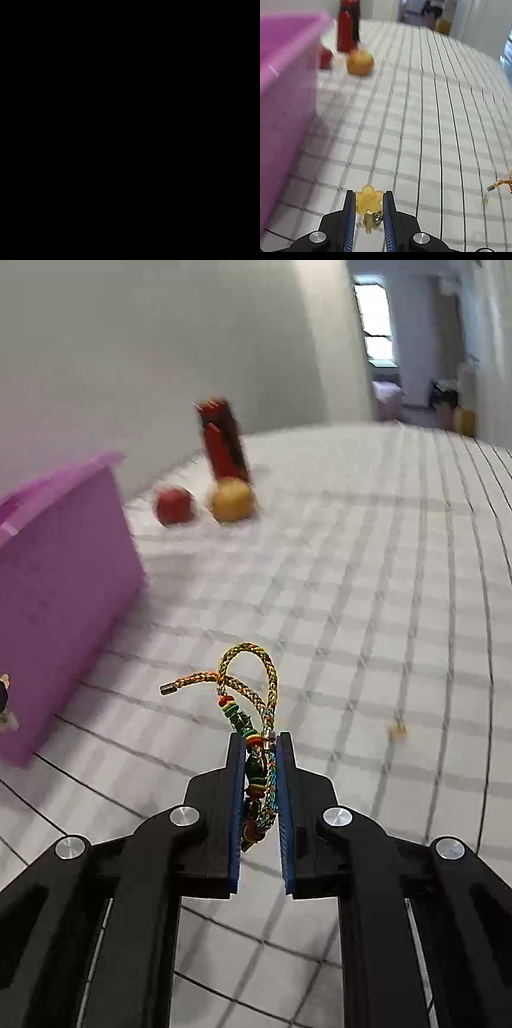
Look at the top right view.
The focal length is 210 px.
narrower than 12 cm, the yellow fruit at (361, 61)?
1) No
2) Yes
2) Yes

What is the depth value of the yellow fruit at (361, 61)?
1) 17.5 cm
2) 29.6 cm
3) 50.0 cm
4) 10.4 cm
3) 50.0 cm

